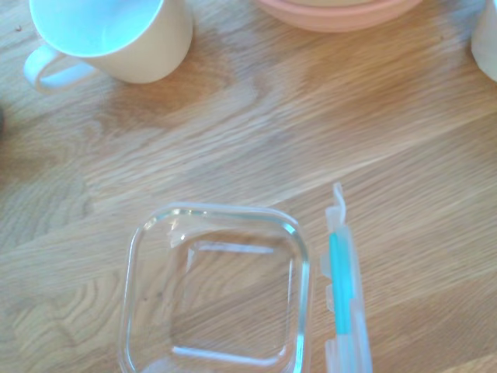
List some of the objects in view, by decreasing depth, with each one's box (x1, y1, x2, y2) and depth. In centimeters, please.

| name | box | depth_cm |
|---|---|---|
| clear glass container | [119, 204, 311, 373] | 36.8 |
| pink bowl | [255, 0, 422, 33] | 34.0 |
| white mug | [24, 0, 193, 93] | 31.2 |

